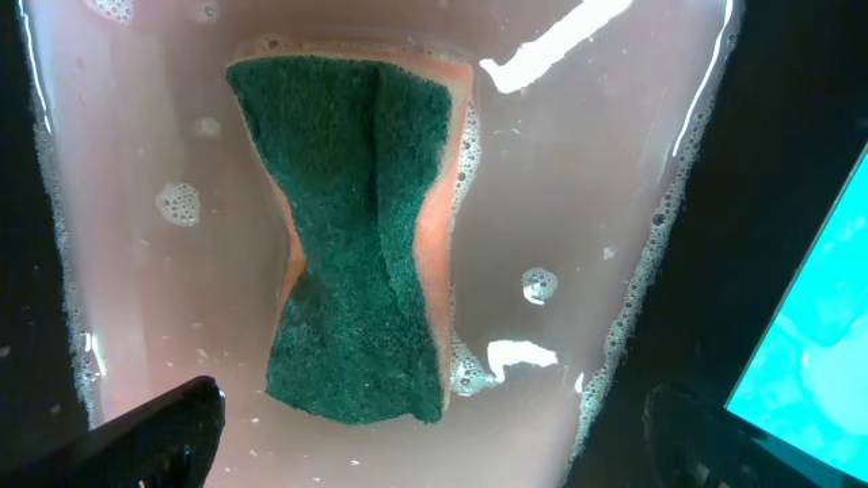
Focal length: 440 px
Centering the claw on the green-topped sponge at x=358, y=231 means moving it 0.016 meters left and 0.033 meters up.
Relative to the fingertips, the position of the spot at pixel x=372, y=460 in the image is lower.
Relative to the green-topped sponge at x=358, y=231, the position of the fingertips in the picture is lower.
